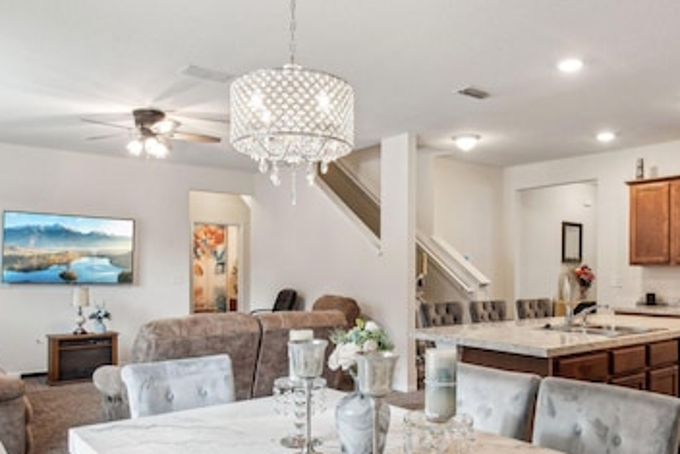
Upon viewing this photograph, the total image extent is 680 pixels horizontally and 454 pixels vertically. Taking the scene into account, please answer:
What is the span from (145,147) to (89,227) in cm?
247

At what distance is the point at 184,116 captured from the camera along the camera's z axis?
19.0 feet

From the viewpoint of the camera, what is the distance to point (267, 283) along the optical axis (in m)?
8.58

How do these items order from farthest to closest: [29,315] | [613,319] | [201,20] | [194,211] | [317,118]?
[194,211], [29,315], [613,319], [201,20], [317,118]

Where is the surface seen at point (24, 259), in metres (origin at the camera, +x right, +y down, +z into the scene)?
(-3.71, 0.41, 7.06)

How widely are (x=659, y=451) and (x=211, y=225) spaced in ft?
31.3

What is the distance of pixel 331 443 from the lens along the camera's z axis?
1760mm

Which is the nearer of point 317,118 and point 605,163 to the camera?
point 317,118

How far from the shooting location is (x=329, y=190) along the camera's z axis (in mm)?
7482

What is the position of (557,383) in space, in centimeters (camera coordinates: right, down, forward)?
(75, 54, 196)

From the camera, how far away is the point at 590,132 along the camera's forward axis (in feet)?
20.1

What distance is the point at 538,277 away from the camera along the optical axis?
8246mm

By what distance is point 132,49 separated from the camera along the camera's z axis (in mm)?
4023

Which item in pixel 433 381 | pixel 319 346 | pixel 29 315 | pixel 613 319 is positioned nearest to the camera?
pixel 433 381

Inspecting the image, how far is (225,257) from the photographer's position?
11.3 m

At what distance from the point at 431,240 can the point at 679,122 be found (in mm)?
2746

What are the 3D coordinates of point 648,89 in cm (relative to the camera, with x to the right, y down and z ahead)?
(243, -107, 467)

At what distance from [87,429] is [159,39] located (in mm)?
2656

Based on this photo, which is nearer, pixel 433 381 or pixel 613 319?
pixel 433 381

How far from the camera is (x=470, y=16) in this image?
3399mm

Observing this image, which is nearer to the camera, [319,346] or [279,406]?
[319,346]

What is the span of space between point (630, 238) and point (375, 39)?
4363 mm

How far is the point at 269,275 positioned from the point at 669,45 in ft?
19.6
